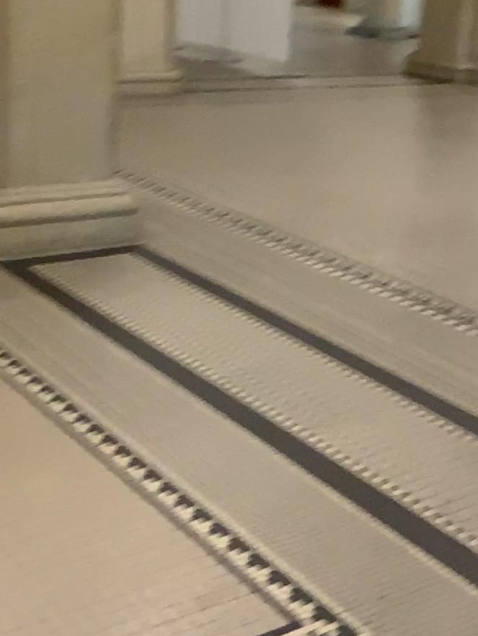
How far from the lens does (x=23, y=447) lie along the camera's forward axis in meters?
3.22

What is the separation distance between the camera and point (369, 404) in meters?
3.64

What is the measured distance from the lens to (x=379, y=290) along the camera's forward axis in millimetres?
4715

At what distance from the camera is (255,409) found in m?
3.55

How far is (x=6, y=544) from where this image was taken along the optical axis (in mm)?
2745

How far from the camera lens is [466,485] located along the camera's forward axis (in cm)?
315

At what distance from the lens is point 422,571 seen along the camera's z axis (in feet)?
8.96

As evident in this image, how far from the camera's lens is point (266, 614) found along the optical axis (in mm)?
2538
